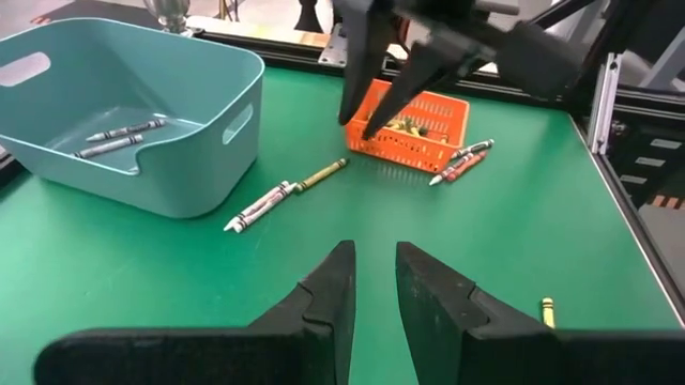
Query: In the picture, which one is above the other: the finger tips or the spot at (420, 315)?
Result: the finger tips
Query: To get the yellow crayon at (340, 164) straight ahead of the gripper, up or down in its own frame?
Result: down
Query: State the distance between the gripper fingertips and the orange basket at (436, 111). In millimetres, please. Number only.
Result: 423
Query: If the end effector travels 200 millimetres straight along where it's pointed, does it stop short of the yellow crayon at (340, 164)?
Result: yep
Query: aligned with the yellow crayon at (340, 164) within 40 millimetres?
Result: nope
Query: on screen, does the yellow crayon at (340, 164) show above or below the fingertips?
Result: above
